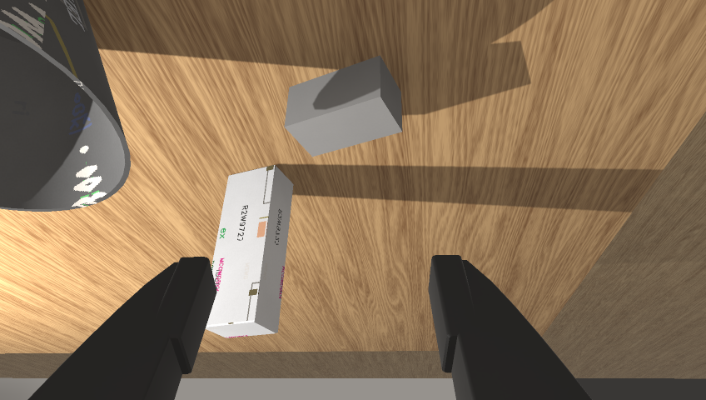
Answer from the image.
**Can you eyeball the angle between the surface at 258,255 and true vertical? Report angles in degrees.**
1

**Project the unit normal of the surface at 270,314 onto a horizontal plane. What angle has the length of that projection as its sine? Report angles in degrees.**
90

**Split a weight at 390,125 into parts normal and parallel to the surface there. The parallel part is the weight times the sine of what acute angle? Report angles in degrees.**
0

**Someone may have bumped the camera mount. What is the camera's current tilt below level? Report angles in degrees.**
31

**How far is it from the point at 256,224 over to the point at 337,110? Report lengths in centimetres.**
10

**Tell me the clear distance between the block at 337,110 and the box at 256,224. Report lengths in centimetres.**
5

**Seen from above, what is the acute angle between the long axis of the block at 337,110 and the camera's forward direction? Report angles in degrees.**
63

